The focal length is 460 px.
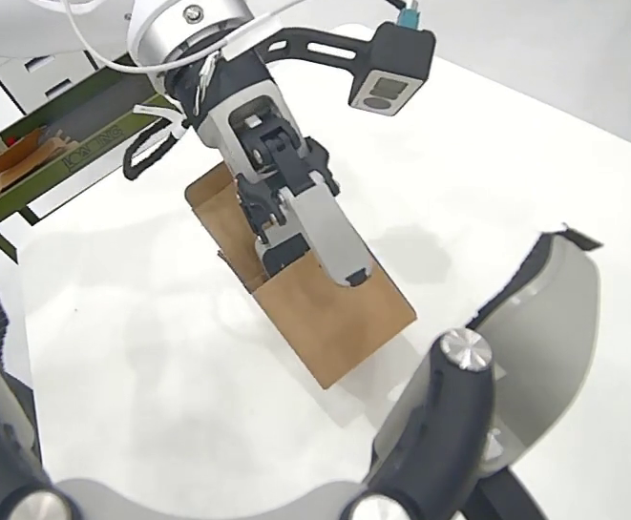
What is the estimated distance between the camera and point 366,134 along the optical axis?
0.528 m

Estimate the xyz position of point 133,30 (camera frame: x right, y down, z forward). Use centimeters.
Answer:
(-10.2, -13.1, 23.3)

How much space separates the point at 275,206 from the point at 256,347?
0.210m

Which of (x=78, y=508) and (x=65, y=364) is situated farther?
(x=65, y=364)

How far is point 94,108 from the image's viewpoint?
1.061m

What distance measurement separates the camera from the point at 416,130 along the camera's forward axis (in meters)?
0.512

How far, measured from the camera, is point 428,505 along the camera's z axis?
0.234 ft

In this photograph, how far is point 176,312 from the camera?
46.0cm

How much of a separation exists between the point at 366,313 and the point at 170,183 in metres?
0.377

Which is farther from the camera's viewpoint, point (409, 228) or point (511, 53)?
point (511, 53)

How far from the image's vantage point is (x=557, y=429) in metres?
0.335

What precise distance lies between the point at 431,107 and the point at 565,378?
0.486 meters

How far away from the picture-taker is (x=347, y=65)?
0.288 m

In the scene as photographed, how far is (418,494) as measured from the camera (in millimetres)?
72

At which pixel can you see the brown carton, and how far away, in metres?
(341, 322), 0.295 metres

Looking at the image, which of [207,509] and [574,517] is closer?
[574,517]

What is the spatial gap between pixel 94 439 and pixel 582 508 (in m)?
0.376

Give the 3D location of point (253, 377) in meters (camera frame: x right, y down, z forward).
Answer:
(-0.055, 0.100, 0.405)
